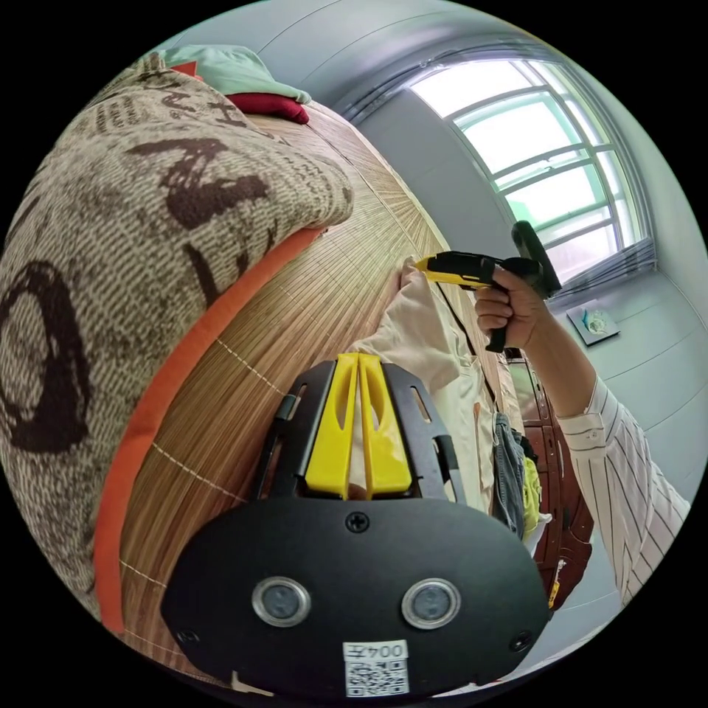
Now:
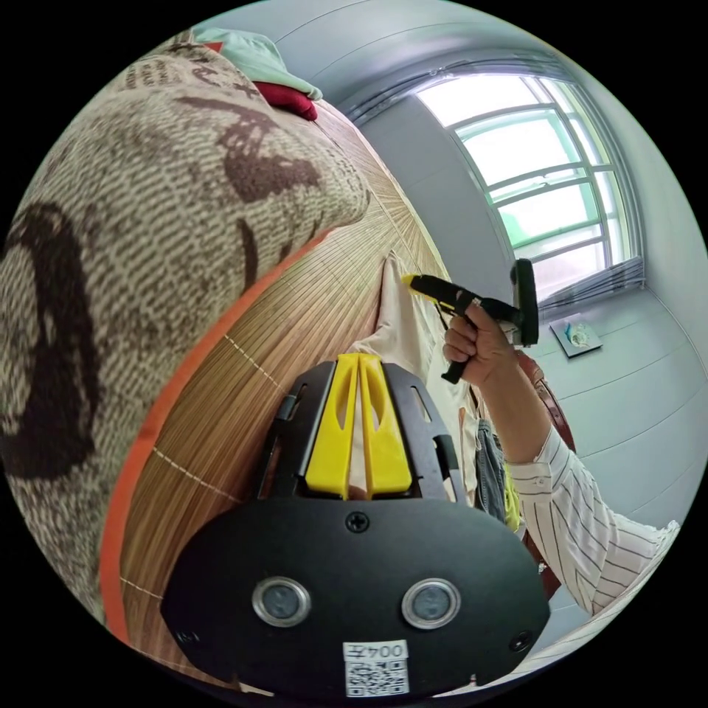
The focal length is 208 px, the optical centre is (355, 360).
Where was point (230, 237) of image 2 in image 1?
[179, 261]
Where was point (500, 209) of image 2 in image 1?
[507, 197]
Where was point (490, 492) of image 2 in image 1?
[509, 488]
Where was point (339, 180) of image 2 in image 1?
[295, 185]
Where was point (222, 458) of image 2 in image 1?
[216, 454]
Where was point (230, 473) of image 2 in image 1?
[224, 467]
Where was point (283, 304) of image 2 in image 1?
[276, 307]
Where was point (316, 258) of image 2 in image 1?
[312, 259]
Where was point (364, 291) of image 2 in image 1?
[365, 289]
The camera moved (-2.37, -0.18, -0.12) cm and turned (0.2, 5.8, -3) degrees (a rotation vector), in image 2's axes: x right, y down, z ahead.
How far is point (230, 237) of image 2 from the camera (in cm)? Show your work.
Match in image 1: (179, 261)
Lens distortion: too large to triangulate
Depth by eye ≈ 3.9 cm
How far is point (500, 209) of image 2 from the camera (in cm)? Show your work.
Match in image 1: (507, 197)
Lens distortion: too large to triangulate
Depth by eye ≈ 151.9 cm
